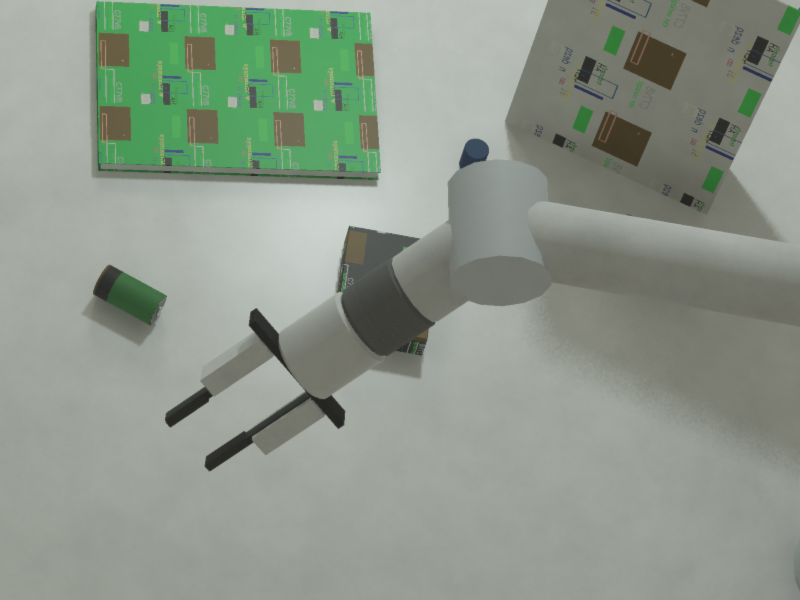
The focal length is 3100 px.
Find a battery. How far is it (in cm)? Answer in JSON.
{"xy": [129, 294], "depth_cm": 233.3}
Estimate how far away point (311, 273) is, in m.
2.40
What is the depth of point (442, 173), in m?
2.46
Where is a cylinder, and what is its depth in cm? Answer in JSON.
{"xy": [474, 152], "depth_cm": 244.4}
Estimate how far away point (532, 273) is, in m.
2.04
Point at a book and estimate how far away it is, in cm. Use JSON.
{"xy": [235, 91], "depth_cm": 245.1}
